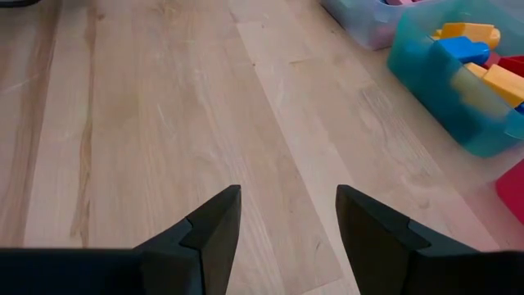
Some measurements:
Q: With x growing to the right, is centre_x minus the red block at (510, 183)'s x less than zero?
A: yes
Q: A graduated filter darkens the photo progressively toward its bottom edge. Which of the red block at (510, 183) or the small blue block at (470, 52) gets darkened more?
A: the red block
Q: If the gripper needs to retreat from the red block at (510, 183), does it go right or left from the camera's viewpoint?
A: left
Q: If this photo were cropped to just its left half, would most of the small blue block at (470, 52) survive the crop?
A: no
